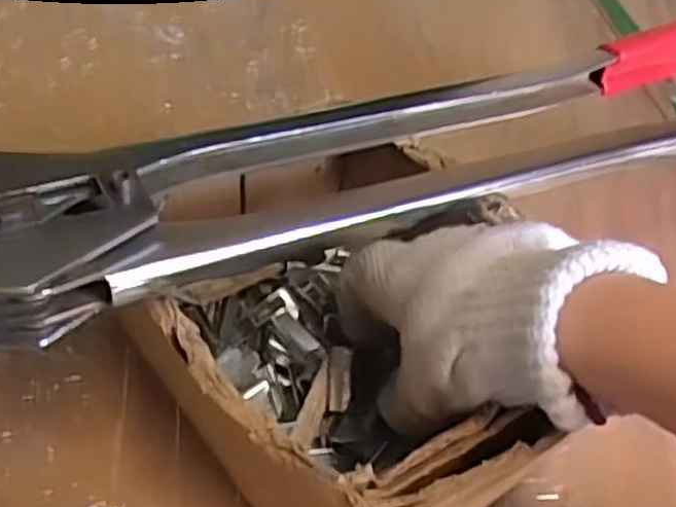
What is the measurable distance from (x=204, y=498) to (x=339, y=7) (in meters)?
0.448

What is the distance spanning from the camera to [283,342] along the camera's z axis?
38.1 centimetres

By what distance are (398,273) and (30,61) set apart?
0.363m

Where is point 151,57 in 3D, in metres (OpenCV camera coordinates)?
(-0.131, -0.138, 0.555)

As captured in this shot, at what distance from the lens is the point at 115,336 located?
40.3 centimetres

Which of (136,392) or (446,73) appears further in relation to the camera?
(446,73)

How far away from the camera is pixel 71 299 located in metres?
0.291

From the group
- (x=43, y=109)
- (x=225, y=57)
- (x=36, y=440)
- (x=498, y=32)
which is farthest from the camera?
(x=498, y=32)

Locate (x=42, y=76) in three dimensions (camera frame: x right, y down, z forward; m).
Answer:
(-0.204, -0.122, 0.540)

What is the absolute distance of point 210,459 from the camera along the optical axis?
1.180ft

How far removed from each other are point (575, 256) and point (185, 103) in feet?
1.098

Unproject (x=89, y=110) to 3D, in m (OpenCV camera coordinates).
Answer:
(-0.167, -0.096, 0.524)

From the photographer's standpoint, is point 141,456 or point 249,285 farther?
point 249,285

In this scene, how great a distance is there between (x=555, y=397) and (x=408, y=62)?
404 millimetres

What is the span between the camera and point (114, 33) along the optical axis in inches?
22.57

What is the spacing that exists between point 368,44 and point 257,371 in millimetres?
340

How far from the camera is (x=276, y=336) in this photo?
0.383 meters

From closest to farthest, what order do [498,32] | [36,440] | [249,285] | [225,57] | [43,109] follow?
[36,440], [249,285], [43,109], [225,57], [498,32]

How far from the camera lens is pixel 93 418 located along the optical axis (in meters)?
0.370

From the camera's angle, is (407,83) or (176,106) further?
(407,83)

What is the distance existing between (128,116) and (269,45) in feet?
0.450

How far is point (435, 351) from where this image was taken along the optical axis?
293 millimetres

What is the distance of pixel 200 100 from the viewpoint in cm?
53.6
